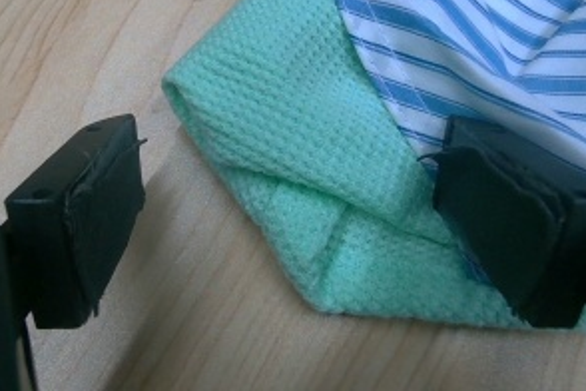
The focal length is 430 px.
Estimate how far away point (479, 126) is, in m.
0.083
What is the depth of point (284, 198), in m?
0.086
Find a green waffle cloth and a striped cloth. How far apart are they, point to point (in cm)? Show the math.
Green waffle cloth: at (282, 110), depth ≈ 8.9 cm
Striped cloth: at (515, 28), depth ≈ 10.6 cm
Gap across the image ≈ 6.2 cm
Depth gap = 10.6 − 8.9 = 1.7 cm
Straight-line distance = √(gap across the image² + depth gap²) = √(6.2² + 1.7²) = 6.4 cm
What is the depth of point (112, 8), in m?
0.130
